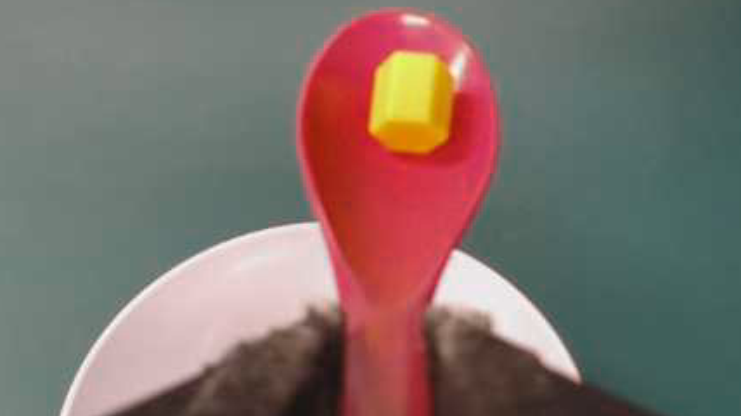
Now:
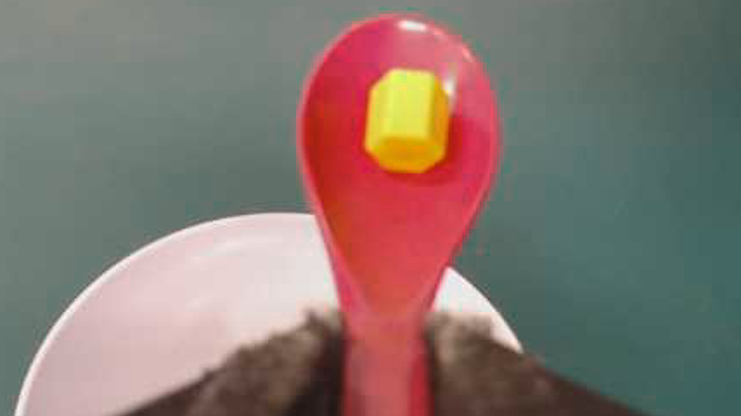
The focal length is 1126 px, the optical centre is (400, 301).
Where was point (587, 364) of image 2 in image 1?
[625, 341]
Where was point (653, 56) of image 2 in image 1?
[666, 17]
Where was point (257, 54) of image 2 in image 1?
[262, 63]
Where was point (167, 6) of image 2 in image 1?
[168, 26]
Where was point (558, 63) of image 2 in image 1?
[568, 36]
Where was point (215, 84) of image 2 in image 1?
[223, 98]
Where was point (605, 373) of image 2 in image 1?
[644, 348]
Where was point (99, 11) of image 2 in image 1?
[102, 39]
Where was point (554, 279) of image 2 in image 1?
[584, 258]
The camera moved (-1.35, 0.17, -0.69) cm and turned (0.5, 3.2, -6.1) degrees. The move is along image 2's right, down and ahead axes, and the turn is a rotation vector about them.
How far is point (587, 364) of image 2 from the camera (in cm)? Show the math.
Same point in image 1: (625, 341)
Lens distortion: small
With the camera's turn undone = (625, 341) rotated by (-0.5, -3.2, 6.1) degrees = (554, 371)
Shift in x = 554 - 587 = -33 px
Pixels from centre = 554 - 400 = 154 px
Depth = (focal length * move right - pixels from centre * move ahead) / shift = (1126 * (-1.35) - 154 * (-0.69)) / (-33) = (-1520.1 - (-106.26)) / (-33) = -1413.84 / (-33) = 42.8 cm
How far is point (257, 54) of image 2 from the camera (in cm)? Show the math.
Same point in image 1: (262, 63)
Lens distortion: small
With the camera's turn undone = (262, 63) rotated by (-0.5, -3.2, 6.1) degrees = (224, 55)
Shift in x = 224 - 257 = -33 px
Pixels from centre = 224 - 400 = -176 px
Depth = (focal length * move right - pixels from centre * move ahead) / shift = (1126 * (-1.35) - (-176) * (-0.69)) / (-33) = (-1520.1 - 121.44) / (-33) = -1641.54 / (-33) = 49.7 cm
